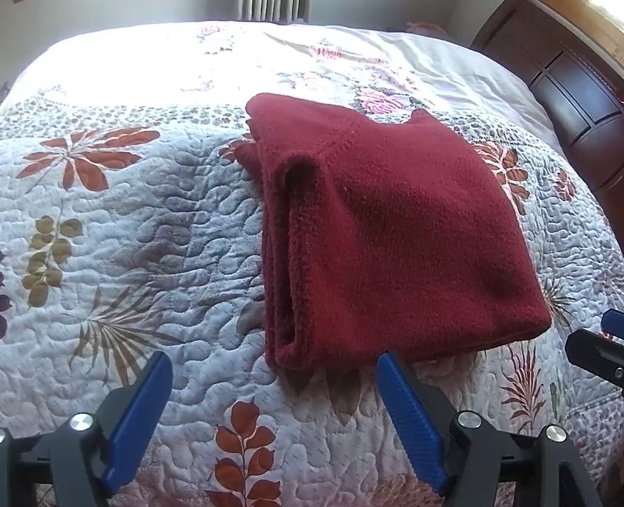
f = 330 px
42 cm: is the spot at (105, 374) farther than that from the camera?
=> no
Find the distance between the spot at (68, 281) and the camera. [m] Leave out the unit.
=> 0.253
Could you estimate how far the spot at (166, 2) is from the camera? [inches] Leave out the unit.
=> 52.0
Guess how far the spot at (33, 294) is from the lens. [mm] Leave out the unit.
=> 233
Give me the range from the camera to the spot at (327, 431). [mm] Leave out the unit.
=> 223
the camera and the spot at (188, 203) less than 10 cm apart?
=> no
